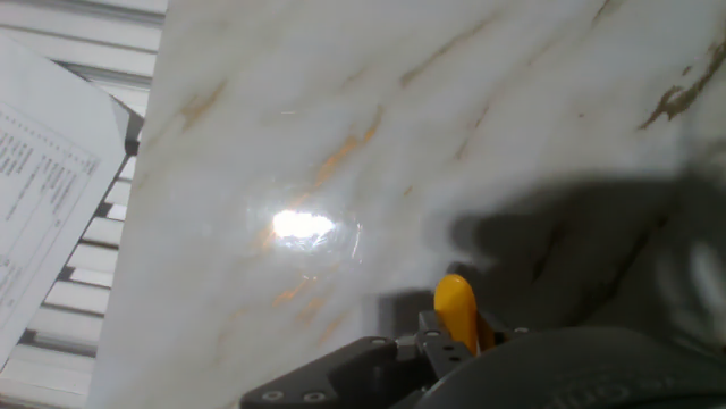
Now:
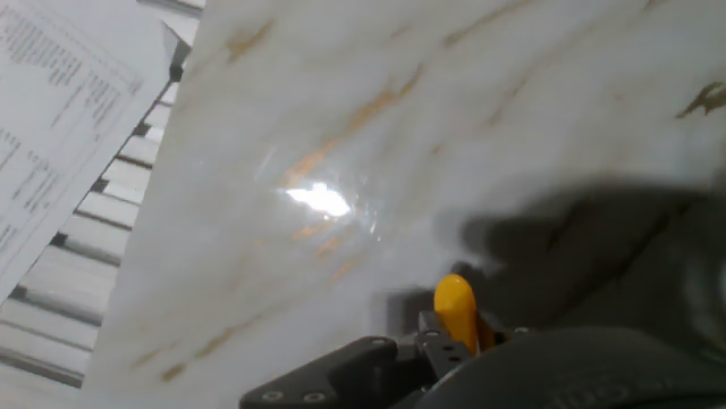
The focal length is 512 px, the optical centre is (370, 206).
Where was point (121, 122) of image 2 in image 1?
[81, 203]
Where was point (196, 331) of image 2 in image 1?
out of view
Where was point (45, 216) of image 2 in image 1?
[15, 310]
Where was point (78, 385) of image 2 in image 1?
out of view
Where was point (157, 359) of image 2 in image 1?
out of view
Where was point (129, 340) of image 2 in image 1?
out of view
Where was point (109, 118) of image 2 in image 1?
[67, 202]
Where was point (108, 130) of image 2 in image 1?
[68, 214]
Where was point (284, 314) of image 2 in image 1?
out of view
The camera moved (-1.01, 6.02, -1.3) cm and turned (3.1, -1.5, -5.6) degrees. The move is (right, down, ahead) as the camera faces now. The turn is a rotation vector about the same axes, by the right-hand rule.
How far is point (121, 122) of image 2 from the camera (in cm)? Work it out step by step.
Match in image 1: (81, 203)
Lens distortion: small
Corrected for the turn = (81, 203) rotated by (-3.1, 1.5, 5.6) degrees = (99, 203)
Parallax in y = 203 - 122 = 81 px
Pixels from centre = 203 - 206 = -3 px
Depth = (focal length * move down - pixels from centre * move ahead) / parallax = (512 * 6.02 - (-3) * (-1.3)) / 81 = (3082.24 - 3.9) / 81 = 3078.34 / 81 = 38.0 cm
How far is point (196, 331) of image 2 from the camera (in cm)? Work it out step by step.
Match in image 1: out of view, so can't triangulate
Estimated depth: about 36.3 cm
